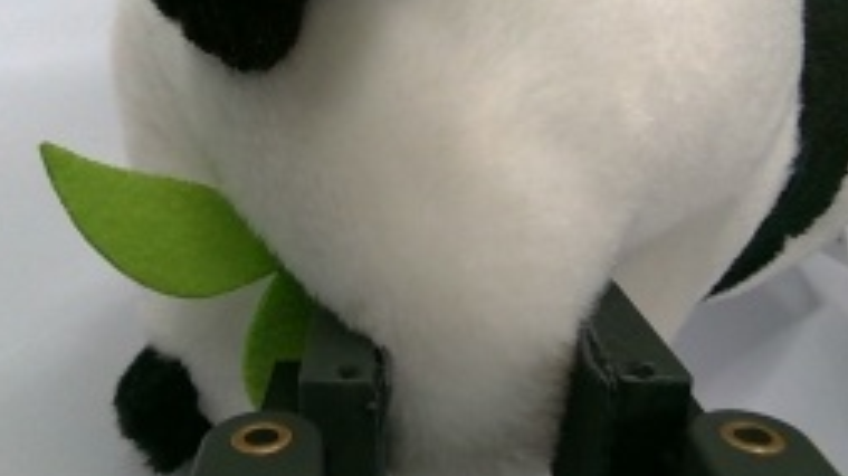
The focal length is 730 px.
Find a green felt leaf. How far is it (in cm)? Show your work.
Location: (165, 226)
Endpoints: (140, 280), (167, 180)
Size in pixels = sqrt((167 - 140)**2 + (280 - 180)**2) = 104 px
Real size ~ 1.4 cm
Depth = focal length * real size / size in pixels = 730 * 1.4 / 104 = 9.8 cm
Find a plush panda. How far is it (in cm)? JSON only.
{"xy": [521, 92], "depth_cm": 7.9}
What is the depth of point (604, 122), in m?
0.085
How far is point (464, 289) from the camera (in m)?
0.083
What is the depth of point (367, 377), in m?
0.079
